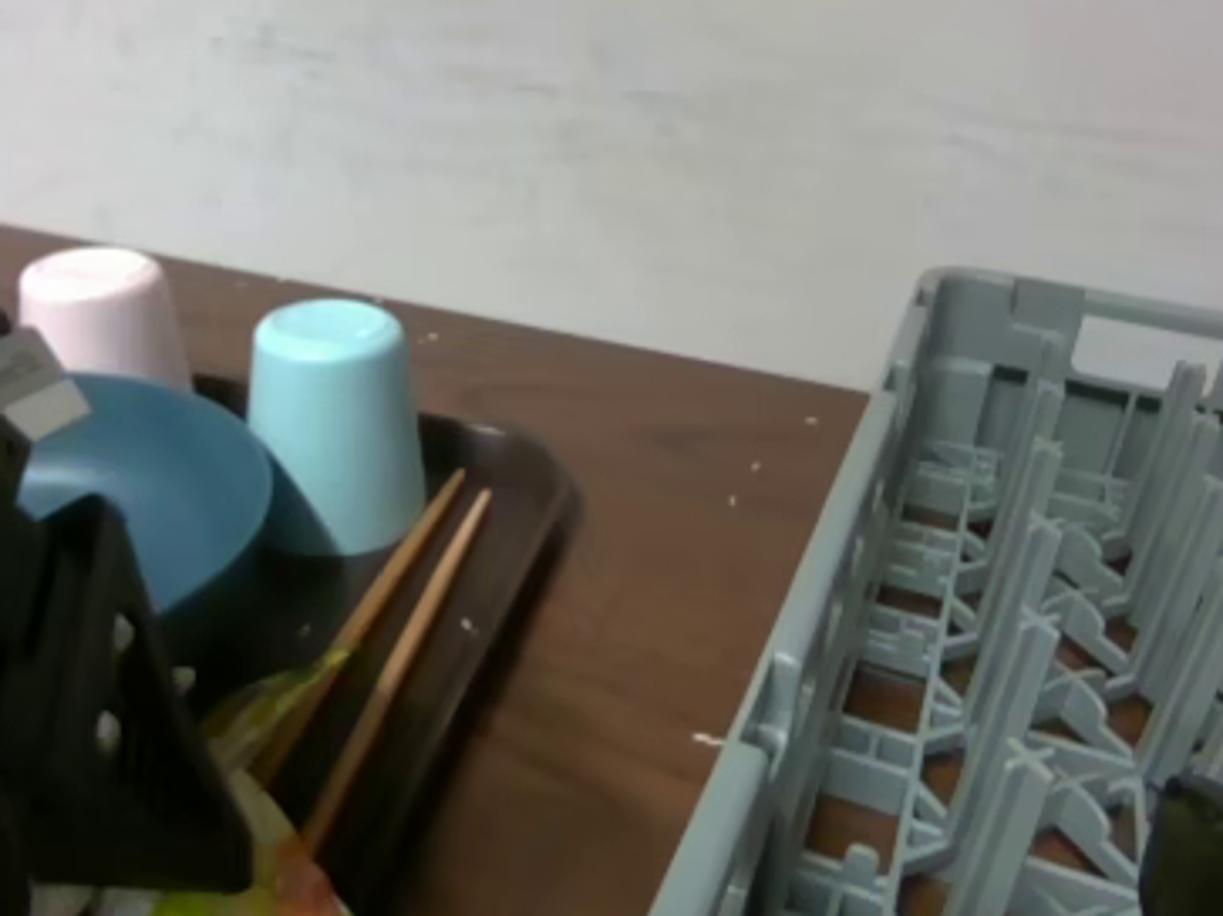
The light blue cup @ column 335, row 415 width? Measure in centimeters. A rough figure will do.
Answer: about 6 cm
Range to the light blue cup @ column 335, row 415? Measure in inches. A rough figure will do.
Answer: about 16 in
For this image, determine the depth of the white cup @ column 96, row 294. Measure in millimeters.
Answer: about 439 mm
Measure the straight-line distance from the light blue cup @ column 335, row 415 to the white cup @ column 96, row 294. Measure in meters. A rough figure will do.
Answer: about 0.12 m
